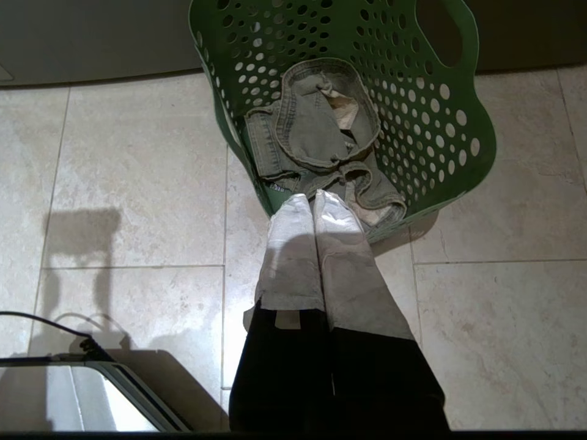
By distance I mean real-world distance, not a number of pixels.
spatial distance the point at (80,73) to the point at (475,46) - 0.71 metres
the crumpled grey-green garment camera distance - 0.68 metres
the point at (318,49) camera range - 0.68 metres
